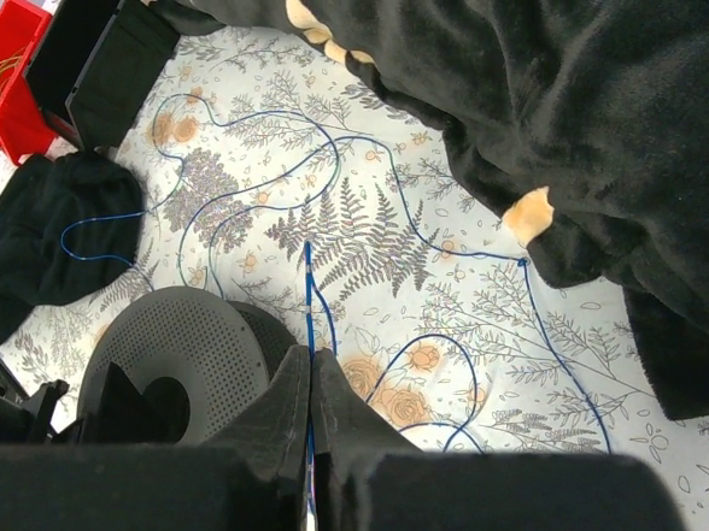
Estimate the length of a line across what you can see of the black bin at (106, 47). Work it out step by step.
True span ≈ 13.4 cm
Opposite edges: (44, 37), (146, 95)
Span in pixels = √((146 − 44)² + (95 − 37)²) = 117 px
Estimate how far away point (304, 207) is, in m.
0.46
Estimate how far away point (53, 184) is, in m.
0.58
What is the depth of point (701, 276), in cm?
23.9
